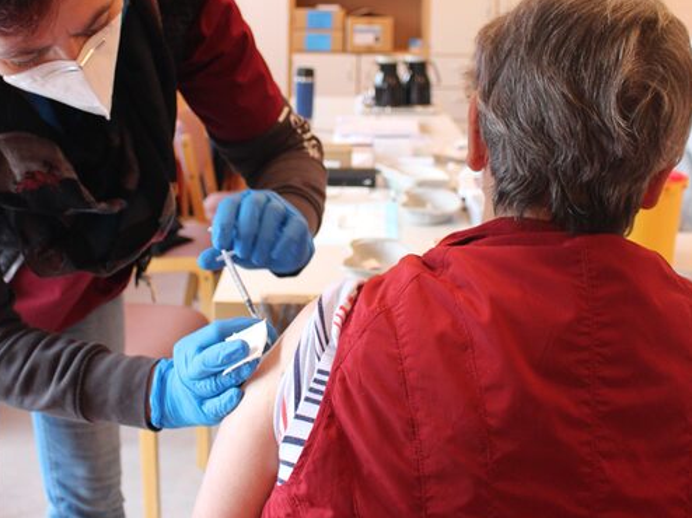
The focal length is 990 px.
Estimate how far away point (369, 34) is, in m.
6.059
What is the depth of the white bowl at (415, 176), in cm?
258.8
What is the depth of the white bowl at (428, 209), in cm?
223.6
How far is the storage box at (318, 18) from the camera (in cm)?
605.9
